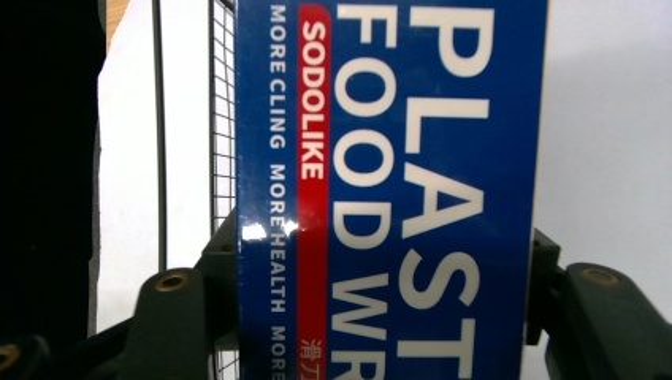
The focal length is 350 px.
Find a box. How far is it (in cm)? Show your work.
Position in the image: (392, 190)
Opposite edges: (236, 190), (533, 190)
Apparent size = 533 - 236 = 297 px
Actual size ~ 5.5 cm
Depth = focal length * actual size / apparent size = 350 * 5.5 / 297 = 6.5 cm
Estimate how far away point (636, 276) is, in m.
0.193
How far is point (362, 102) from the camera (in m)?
0.062
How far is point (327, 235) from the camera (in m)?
0.065
